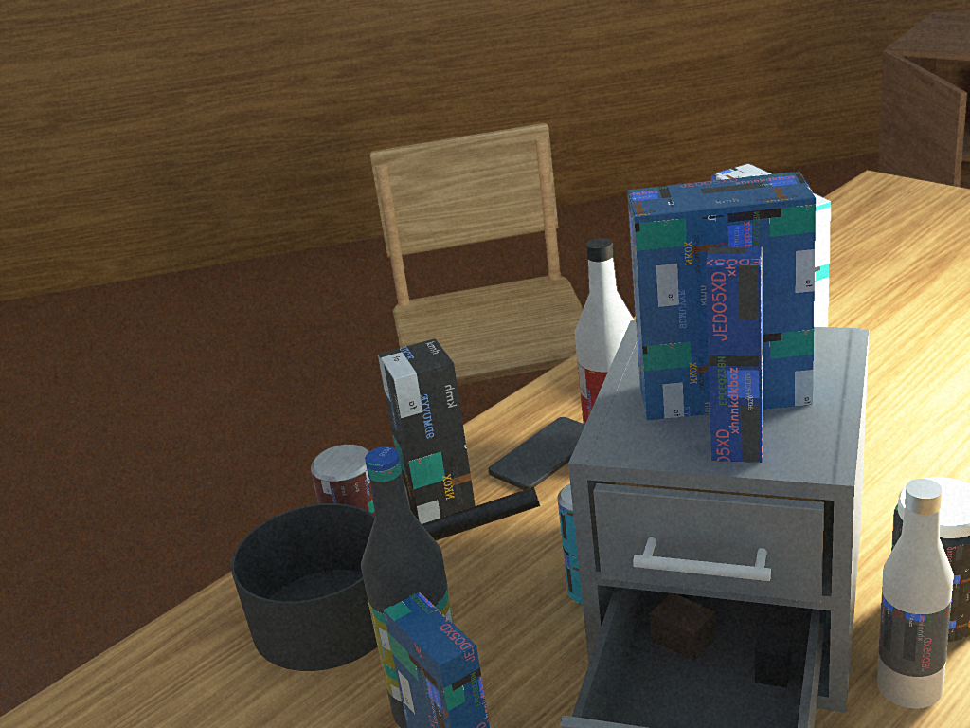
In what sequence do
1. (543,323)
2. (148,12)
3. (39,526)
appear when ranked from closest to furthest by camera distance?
1. (543,323)
2. (39,526)
3. (148,12)

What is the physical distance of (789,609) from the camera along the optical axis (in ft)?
4.05

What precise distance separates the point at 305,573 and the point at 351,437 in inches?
76.54

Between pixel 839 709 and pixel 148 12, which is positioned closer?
pixel 839 709

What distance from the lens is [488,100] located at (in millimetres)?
4382

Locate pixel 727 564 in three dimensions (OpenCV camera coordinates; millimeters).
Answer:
(210, 173, 1048)

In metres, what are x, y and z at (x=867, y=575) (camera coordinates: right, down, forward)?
(0.411, 0.228, 1.306)

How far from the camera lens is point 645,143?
14.934ft

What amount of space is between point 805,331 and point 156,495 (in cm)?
244.2

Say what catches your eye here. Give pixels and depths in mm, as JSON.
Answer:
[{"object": "pot", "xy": [324, 567], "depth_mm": 1415}]

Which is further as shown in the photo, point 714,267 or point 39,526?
point 39,526

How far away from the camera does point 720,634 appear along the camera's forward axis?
1227 millimetres

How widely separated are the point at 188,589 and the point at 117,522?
15.33 inches

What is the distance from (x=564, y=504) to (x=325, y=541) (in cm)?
30.6

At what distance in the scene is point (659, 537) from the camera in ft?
3.58

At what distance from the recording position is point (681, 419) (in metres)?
1.14

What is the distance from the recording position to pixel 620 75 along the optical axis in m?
4.41

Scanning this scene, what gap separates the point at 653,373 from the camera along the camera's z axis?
1118 millimetres
